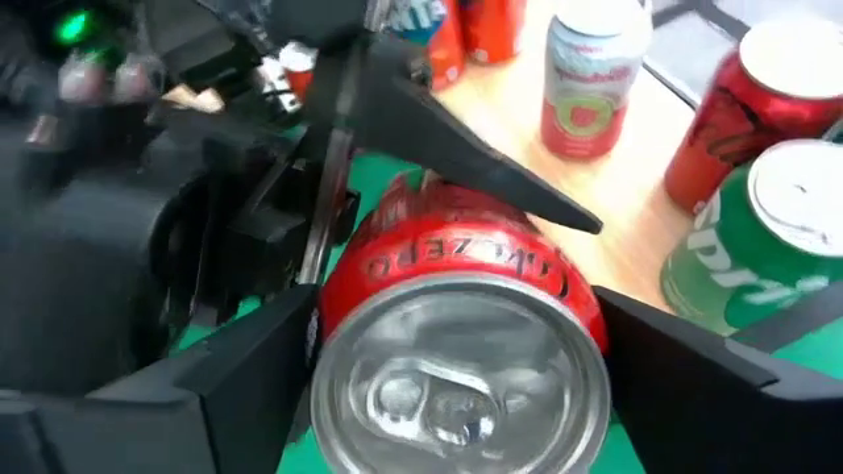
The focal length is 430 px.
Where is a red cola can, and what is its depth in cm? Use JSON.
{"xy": [461, 310], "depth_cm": 7.3}
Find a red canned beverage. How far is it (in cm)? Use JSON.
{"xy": [493, 28], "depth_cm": 38.7}
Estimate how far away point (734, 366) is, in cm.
6.5
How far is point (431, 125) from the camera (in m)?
0.11
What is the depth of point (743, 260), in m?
0.20
